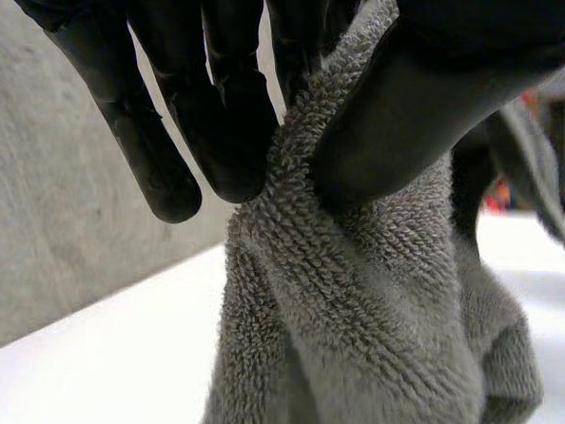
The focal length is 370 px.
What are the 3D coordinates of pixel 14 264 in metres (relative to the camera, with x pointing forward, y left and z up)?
(0.579, 0.416, -0.082)

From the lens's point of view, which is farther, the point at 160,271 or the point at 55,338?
the point at 160,271

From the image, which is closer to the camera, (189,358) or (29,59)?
(189,358)

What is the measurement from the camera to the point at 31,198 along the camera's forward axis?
0.590 meters

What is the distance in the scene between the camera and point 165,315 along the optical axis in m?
0.577

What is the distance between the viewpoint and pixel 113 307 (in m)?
0.634

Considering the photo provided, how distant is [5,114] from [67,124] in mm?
83

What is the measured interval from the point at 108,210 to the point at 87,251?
0.262 ft

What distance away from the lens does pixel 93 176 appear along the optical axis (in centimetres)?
65.3

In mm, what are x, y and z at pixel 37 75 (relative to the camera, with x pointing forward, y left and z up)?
(584, 383, 214)

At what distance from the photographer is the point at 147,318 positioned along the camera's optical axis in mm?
577

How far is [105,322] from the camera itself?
0.588 meters

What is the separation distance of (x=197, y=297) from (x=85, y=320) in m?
0.186

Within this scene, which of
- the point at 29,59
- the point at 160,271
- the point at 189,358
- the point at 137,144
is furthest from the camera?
the point at 160,271

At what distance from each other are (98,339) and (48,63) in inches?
17.27

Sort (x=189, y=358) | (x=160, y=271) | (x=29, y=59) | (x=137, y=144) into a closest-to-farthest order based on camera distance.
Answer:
(x=137, y=144) < (x=189, y=358) < (x=29, y=59) < (x=160, y=271)

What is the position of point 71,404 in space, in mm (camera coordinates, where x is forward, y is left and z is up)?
(417, 237, -217)

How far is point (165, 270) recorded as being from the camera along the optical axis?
75.4cm

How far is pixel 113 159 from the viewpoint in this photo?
26.61 inches

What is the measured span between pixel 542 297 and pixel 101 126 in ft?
2.478

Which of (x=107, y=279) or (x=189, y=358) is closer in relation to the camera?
(x=189, y=358)

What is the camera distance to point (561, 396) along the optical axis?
36.4 cm

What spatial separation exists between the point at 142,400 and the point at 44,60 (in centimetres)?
53.1
